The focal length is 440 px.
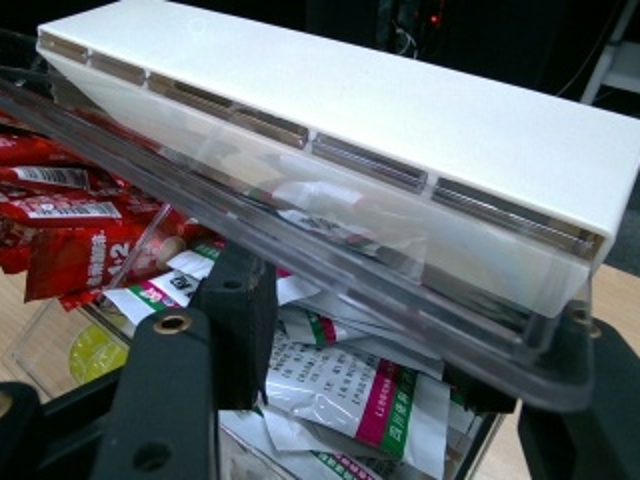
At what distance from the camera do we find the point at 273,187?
0.165 m

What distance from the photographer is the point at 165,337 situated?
0.067m

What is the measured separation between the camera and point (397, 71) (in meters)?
0.170

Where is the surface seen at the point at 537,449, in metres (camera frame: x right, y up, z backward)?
(0.034, -0.033, -0.068)

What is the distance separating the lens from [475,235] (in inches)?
4.14

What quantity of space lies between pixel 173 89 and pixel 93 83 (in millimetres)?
51

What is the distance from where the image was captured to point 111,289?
0.160m

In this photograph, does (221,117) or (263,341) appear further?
(221,117)

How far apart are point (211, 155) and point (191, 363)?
12.8 centimetres

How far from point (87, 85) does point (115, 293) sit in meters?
0.112

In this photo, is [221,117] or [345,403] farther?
[221,117]

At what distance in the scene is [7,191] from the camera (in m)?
0.189

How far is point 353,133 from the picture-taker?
138mm

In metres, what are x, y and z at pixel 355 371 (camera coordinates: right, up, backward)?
(0.011, -0.042, -0.139)

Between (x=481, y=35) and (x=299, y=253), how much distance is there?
186.7 cm

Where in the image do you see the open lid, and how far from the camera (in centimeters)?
[413,129], 13.9 centimeters

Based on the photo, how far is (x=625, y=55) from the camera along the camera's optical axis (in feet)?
4.712

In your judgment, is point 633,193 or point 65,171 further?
point 633,193
